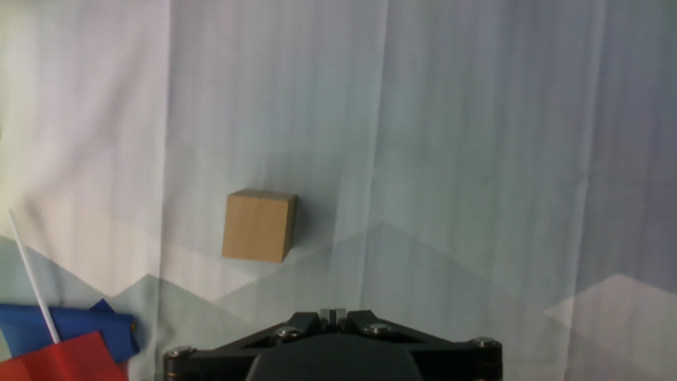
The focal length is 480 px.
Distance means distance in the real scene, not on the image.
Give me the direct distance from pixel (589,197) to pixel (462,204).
13.0 cm
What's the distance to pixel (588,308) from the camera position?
50.2 cm
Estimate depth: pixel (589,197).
49.2 cm
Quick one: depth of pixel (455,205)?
49.2 cm
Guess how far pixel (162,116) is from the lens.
48.3 cm
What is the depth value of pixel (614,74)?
48.2 cm
